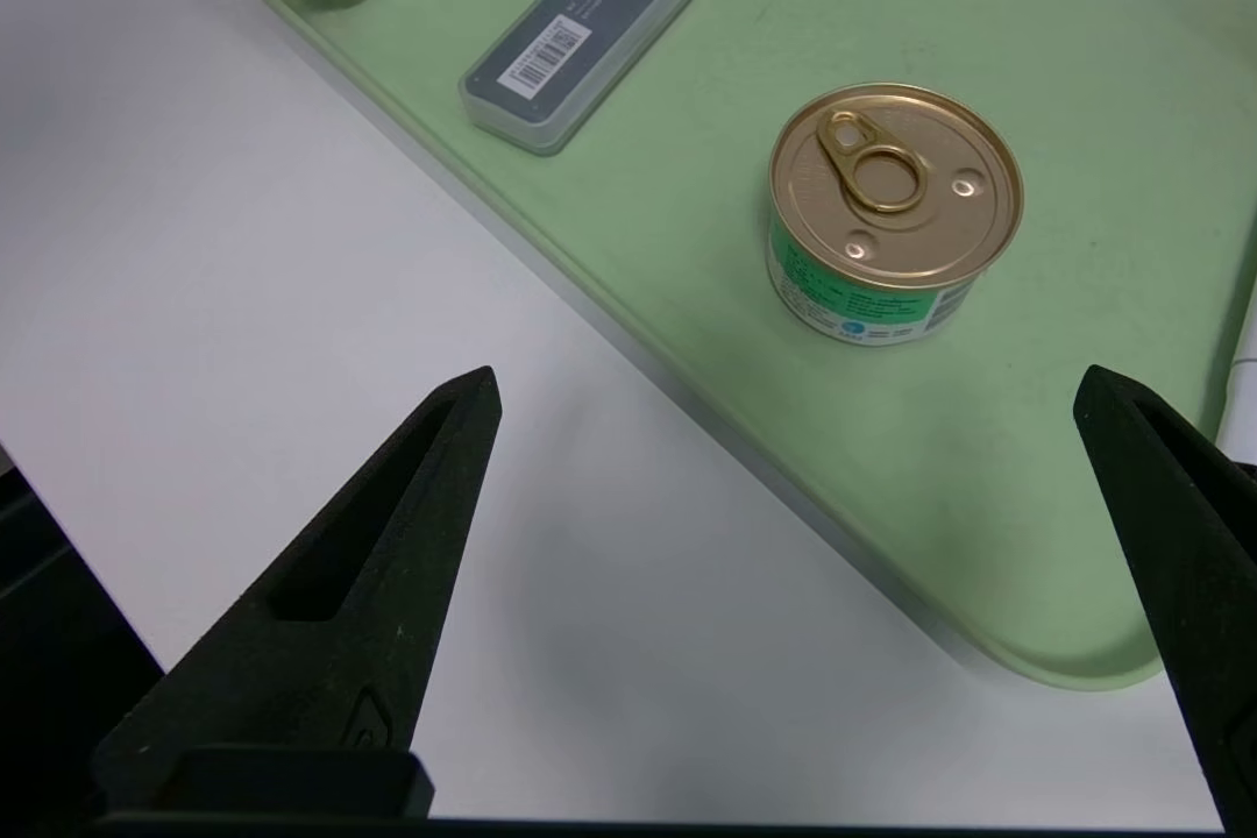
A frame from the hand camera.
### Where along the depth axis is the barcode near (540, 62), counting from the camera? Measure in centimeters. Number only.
23.9

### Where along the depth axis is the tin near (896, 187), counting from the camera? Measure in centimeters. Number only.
20.0

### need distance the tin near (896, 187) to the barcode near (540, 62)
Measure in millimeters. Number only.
123

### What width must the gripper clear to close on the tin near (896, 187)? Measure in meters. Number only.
0.065

